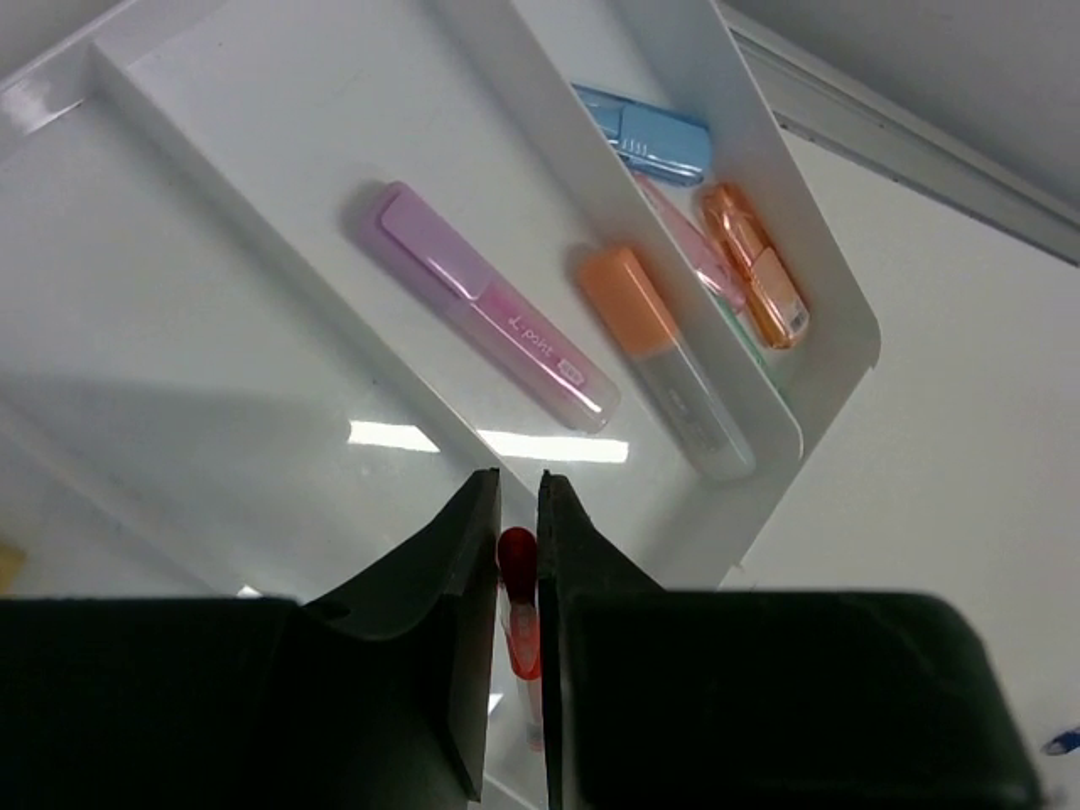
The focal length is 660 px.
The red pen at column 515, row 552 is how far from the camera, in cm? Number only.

13

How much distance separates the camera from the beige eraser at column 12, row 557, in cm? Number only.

17

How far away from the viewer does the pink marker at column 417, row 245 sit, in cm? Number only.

21

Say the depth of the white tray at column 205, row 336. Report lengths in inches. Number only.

8

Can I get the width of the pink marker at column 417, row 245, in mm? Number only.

24

